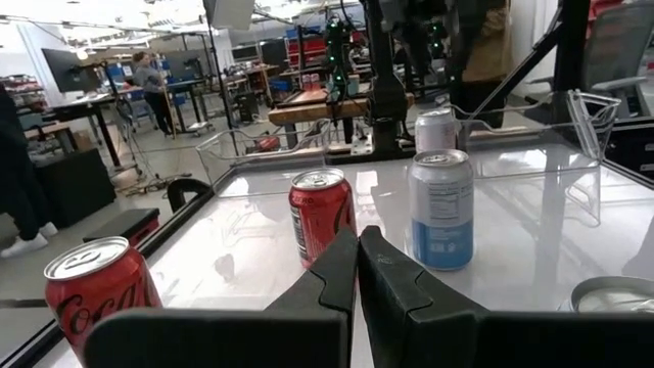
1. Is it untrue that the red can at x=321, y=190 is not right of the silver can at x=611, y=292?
no
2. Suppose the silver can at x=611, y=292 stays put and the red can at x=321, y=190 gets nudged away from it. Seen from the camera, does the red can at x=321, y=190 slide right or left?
left
